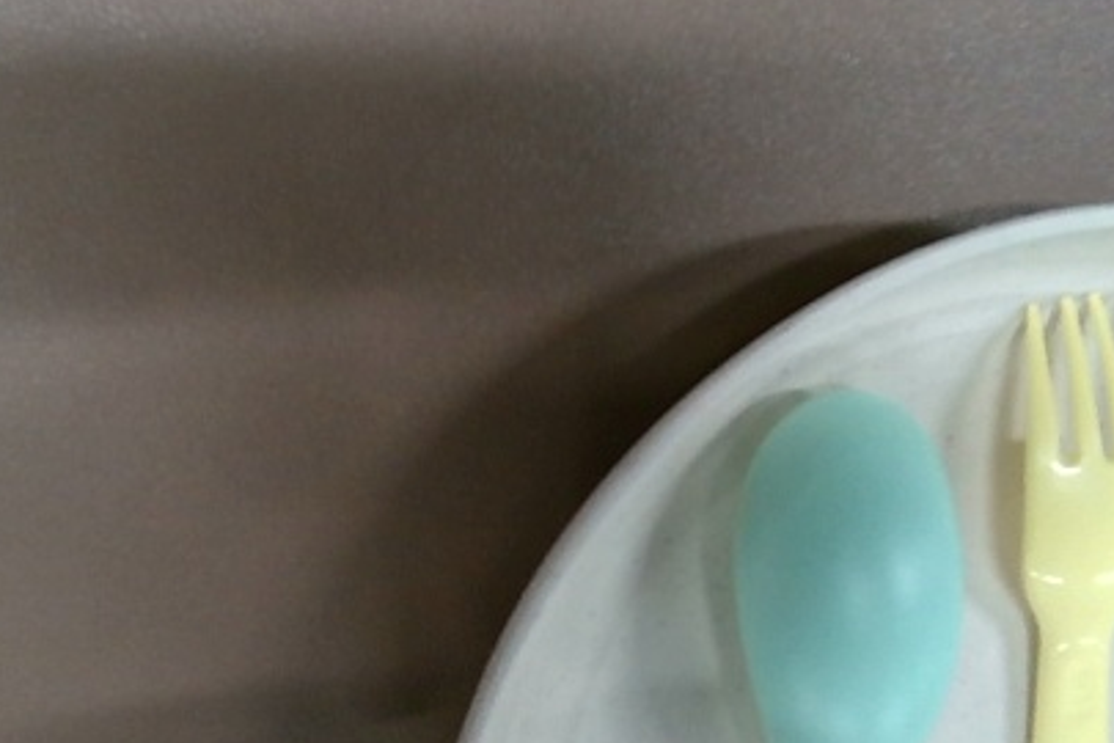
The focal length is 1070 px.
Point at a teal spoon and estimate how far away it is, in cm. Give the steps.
Location: (848, 546)
Endpoints: (757, 697), (944, 697)
Size in pixels = 944 - 757 = 187 px
Real size: about 2.9 cm
Depth = focal length * real size / size in pixels = 1070 * 2.9 / 187 = 16.6 cm
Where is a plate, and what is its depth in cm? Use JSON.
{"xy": [609, 716], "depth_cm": 17.0}
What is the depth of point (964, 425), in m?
0.17
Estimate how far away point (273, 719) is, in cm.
15.8
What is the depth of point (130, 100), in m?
0.13
